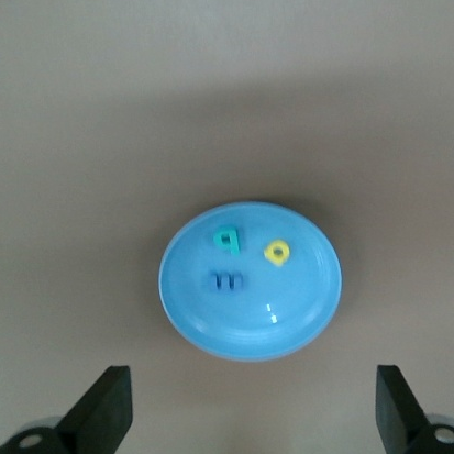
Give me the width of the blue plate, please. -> 196 millimeters
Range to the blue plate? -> 482 millimeters
